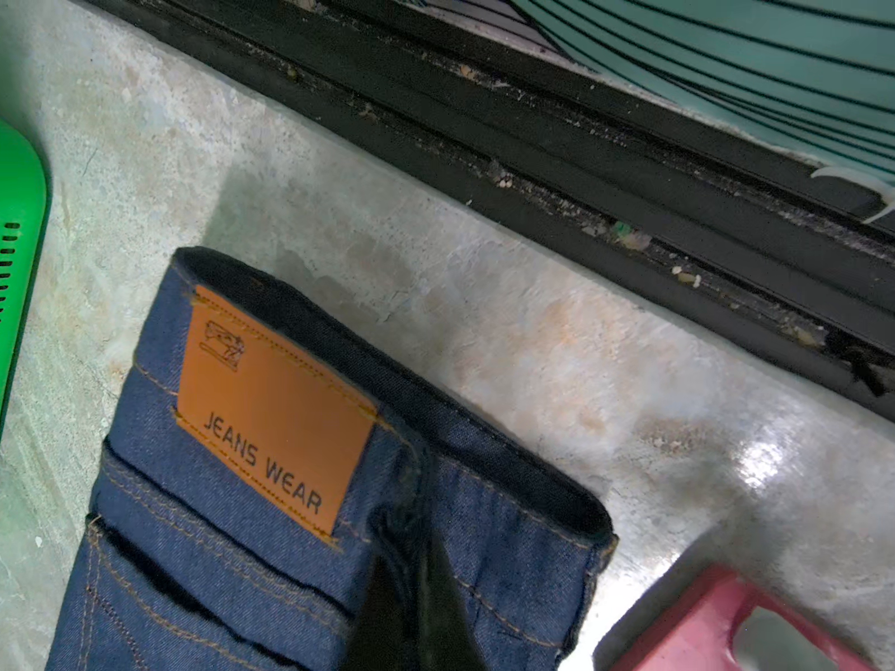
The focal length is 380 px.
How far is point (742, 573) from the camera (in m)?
0.116
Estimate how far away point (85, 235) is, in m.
0.218
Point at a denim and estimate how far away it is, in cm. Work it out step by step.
Pixel: (205, 583)
Endpoints: (103, 451), (584, 614)
Span in pixels = √((584 − 103)² + (614 − 451)²) = 508 px
Actual span ≈ 20.1 cm
Distance = focal length × actual span / span in pixels = 380 × 20.1 / 508 = 15.0 cm
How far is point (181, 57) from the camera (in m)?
0.181
